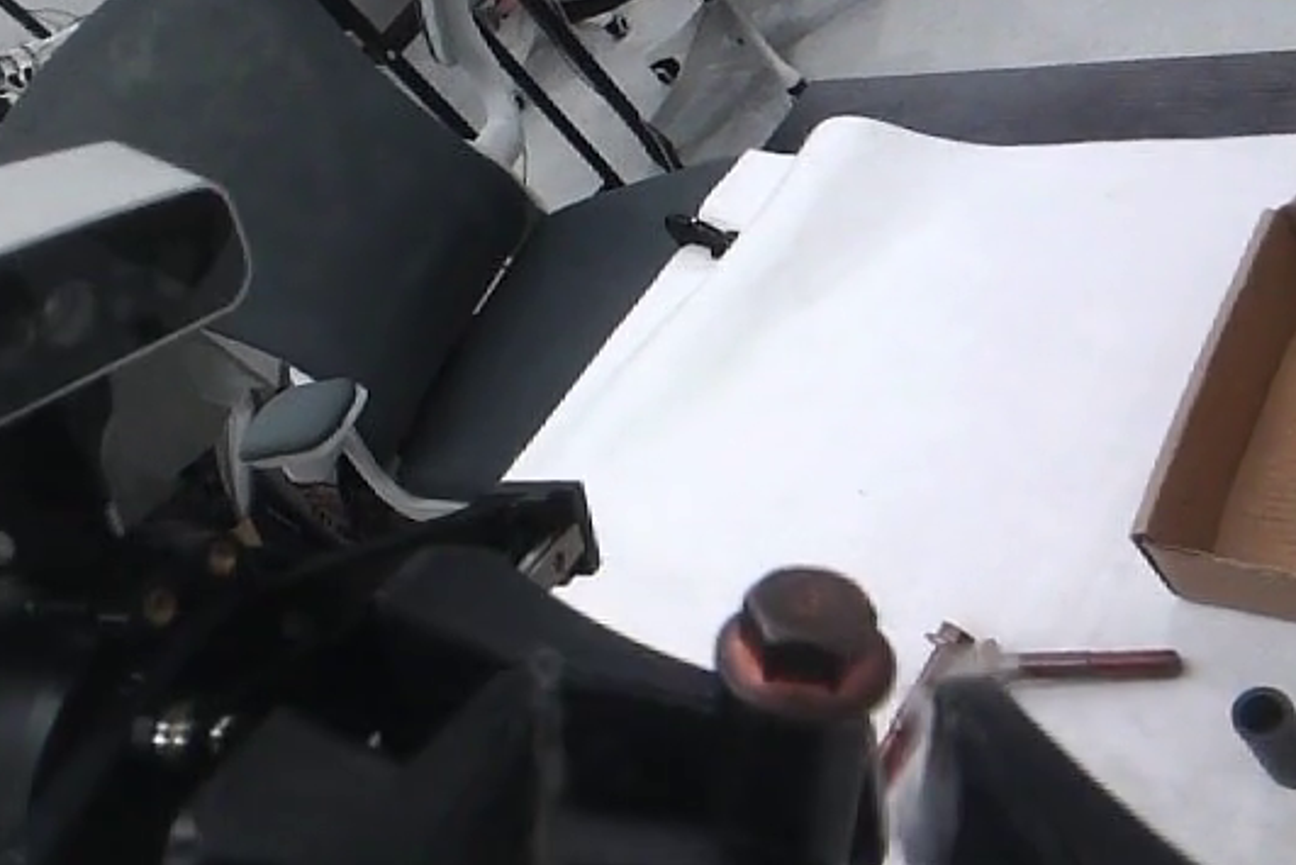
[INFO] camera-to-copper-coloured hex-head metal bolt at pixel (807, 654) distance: 5 inches
